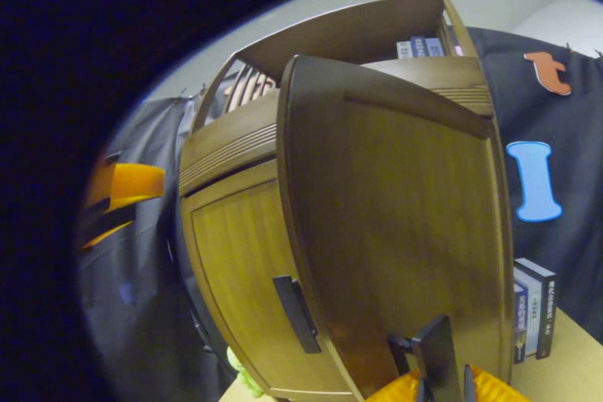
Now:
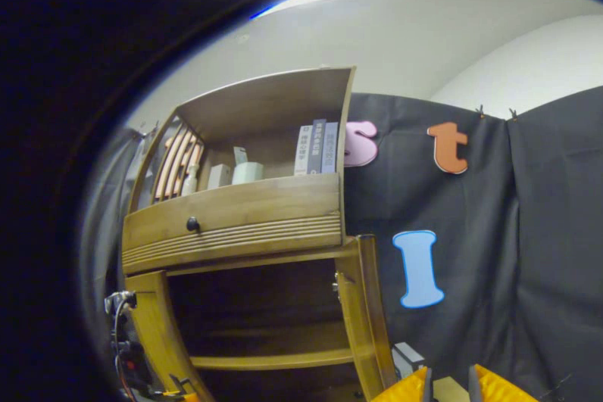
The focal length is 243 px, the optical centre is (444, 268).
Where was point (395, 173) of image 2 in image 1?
[500, 88]
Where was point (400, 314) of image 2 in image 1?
[517, 227]
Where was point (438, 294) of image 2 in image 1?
[556, 209]
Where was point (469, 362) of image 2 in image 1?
[576, 292]
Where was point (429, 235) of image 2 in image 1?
[544, 147]
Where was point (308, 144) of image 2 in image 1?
[411, 53]
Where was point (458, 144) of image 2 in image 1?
[558, 71]
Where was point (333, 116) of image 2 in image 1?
[431, 34]
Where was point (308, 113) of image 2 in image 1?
[400, 36]
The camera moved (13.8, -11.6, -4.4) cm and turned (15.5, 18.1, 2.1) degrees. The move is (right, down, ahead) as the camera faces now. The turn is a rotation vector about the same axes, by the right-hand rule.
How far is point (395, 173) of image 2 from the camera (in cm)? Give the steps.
In image 1: (500, 88)
Lens distortion: too large to triangulate
Estimated depth ≈ 86.5 cm
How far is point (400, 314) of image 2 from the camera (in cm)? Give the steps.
In image 1: (517, 227)
Lens distortion: too large to triangulate
Estimated depth ≈ 86.2 cm
